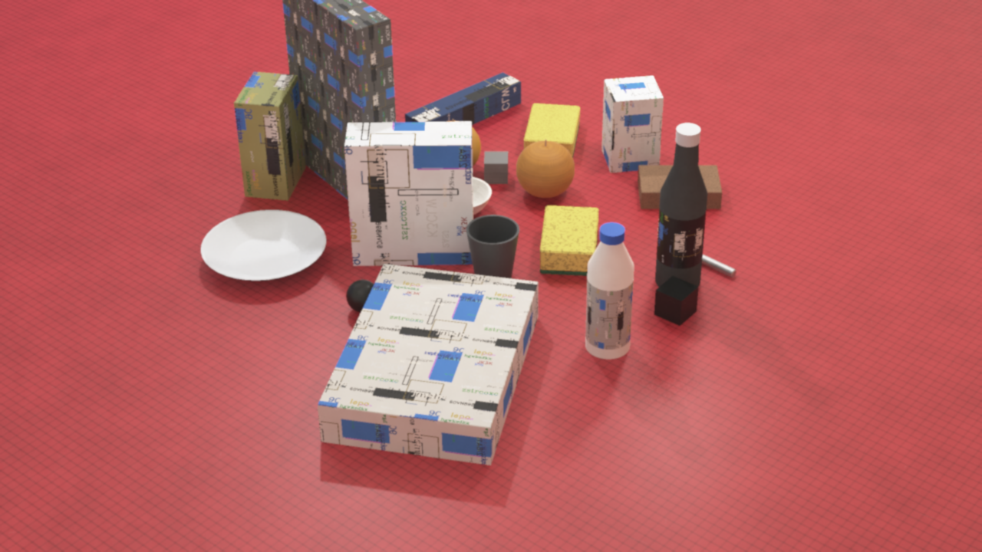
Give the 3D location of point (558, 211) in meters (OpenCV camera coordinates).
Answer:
(0.093, -0.089, 2.180)

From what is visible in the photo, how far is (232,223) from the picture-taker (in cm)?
219.4

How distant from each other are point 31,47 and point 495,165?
0.90 meters

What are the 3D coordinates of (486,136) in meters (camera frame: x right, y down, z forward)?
(-0.008, -0.211, 2.419)

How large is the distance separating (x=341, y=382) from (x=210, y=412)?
0.17m

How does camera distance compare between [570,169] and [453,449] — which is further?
[570,169]

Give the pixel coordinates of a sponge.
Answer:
(553, 125)

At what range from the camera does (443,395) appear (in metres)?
1.83

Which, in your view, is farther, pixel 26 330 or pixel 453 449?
pixel 26 330

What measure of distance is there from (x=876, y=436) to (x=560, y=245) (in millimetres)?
496

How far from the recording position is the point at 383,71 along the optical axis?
2132 millimetres

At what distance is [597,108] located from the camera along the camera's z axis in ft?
8.16

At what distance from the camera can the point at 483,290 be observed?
2.00m

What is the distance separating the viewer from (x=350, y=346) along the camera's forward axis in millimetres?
1909

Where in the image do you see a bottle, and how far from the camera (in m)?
(682, 212), 2.012 m

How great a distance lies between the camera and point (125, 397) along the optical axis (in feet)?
6.31

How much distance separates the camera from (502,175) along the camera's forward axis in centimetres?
230.2

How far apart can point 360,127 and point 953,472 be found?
85.3 centimetres

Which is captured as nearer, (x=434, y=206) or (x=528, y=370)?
(x=528, y=370)
